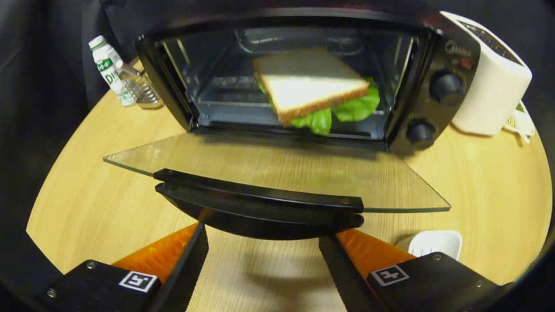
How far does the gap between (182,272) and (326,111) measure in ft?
0.613

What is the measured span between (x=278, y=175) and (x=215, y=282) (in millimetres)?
167

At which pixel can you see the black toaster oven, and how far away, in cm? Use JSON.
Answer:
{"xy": [432, 85], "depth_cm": 15.0}

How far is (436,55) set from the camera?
12.5 cm

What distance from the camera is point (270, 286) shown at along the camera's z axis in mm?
198

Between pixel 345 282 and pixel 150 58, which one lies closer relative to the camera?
pixel 345 282

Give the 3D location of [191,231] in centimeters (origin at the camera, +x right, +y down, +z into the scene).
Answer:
(-5.5, 5.9, 13.3)

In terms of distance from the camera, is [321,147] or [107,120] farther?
[107,120]

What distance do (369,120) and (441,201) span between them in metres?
0.155

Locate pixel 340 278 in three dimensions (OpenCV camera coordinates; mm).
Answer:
(35, 76, 100)

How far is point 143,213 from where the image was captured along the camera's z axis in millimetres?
258

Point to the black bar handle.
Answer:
(258, 191)

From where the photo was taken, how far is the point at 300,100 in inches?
7.69

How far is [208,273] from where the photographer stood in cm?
21.2

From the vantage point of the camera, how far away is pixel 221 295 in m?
0.195

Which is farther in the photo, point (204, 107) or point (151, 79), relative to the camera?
point (204, 107)

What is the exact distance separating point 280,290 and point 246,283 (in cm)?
3.8

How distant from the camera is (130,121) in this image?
1.227 feet

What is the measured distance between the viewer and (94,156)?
0.333m
